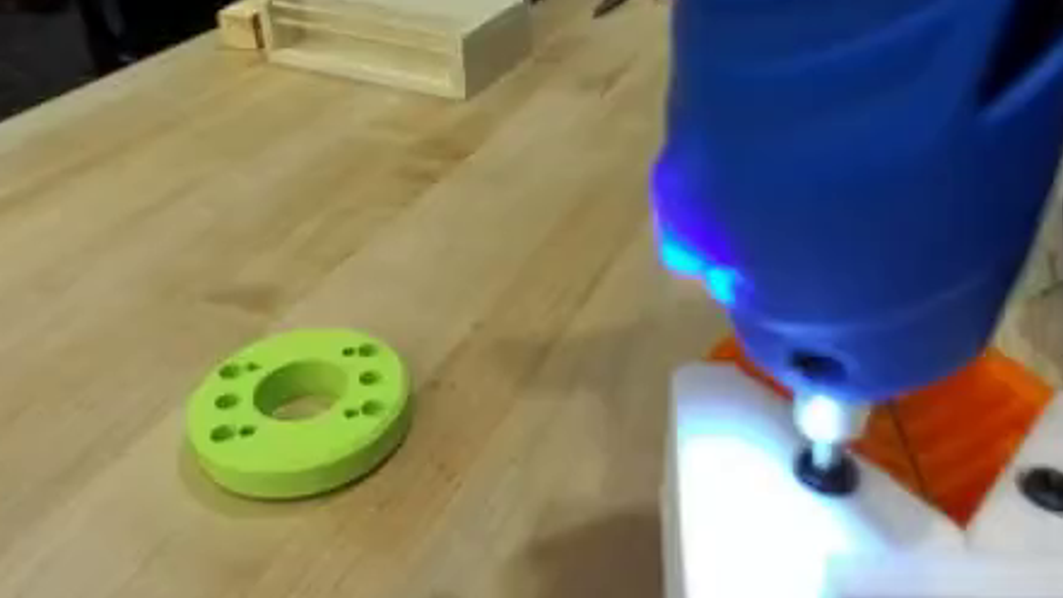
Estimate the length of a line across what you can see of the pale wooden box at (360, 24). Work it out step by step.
Real size: about 21.3 cm
Edges: (264, 8), (527, 52)
Size in pixels = sqrt((527 - 264)^2 + (52 - 8)^2) = 267 px
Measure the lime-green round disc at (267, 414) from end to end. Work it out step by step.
Real size: about 8.7 cm
Edges: (189, 414), (408, 414)
Size in pixels = 408 - 189 = 219 px
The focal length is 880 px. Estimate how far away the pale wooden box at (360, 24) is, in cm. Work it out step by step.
Distance = focal length * real size / size in pixels = 880 * 21.3 / 267 = 70.2 cm
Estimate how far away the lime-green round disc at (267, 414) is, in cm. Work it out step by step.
Distance = focal length * real size / size in pixels = 880 * 8.7 / 219 = 35.0 cm
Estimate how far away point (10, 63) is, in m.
2.679
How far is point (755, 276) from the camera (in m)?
0.118
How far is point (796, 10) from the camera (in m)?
0.096
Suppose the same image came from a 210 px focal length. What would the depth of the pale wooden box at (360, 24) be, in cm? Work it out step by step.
Distance = focal length * real size / size in pixels = 210 * 21.3 / 267 = 16.8 cm
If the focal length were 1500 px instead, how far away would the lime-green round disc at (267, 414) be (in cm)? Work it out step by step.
Distance = focal length * real size / size in pixels = 1500 * 8.7 / 219 = 59.6 cm
